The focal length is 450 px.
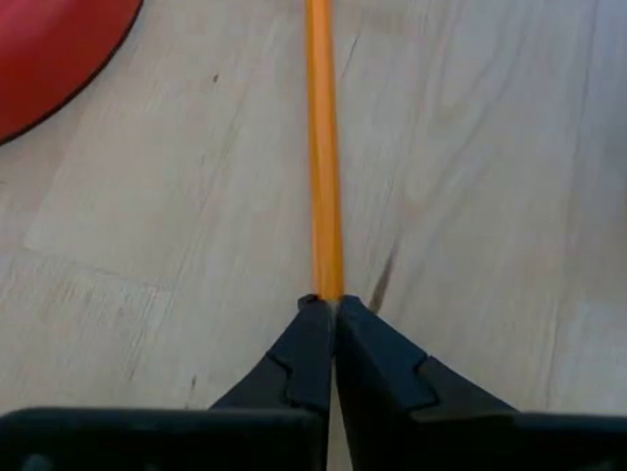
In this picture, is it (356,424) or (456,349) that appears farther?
(456,349)

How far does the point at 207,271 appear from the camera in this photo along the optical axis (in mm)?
102

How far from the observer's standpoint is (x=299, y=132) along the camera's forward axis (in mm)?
111

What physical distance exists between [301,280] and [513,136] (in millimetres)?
62

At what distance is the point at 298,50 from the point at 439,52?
0.037 m

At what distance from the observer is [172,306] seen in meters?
0.100

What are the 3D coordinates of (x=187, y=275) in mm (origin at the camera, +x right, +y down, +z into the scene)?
(-30, 9, 102)

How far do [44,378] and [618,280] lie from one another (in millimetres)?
129

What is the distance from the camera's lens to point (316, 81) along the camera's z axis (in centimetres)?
11.2

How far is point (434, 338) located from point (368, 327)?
1.9 cm

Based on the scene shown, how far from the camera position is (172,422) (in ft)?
0.109

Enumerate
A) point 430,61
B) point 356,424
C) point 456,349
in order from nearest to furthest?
point 356,424
point 456,349
point 430,61

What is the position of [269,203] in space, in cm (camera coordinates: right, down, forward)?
(-1.1, -0.8, 10.6)

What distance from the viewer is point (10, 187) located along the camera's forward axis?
110mm

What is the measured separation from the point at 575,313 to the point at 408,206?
4.2 centimetres

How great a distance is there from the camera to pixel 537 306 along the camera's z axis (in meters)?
0.099

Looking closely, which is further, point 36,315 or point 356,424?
point 36,315

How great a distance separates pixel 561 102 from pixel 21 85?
0.450 feet

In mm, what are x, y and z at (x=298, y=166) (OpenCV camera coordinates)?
(-4, -17, 109)

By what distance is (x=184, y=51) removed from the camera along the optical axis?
120mm

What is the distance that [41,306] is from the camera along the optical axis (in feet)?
0.331

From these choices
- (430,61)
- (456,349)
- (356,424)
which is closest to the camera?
(356,424)

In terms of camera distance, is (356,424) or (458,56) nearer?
(356,424)
